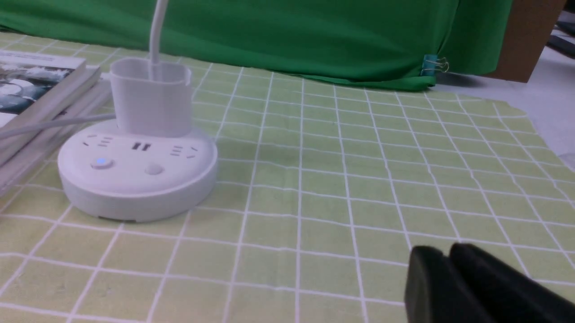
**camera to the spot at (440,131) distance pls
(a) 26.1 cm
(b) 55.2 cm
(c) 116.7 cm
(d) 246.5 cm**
b

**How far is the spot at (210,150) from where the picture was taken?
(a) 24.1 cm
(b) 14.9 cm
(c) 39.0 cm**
c

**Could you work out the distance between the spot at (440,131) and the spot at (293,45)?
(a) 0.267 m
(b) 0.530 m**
a

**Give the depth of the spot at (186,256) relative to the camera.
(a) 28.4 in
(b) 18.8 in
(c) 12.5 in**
c

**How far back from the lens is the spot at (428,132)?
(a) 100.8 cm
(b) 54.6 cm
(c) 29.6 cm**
b

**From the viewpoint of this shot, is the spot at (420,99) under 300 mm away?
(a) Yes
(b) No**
b

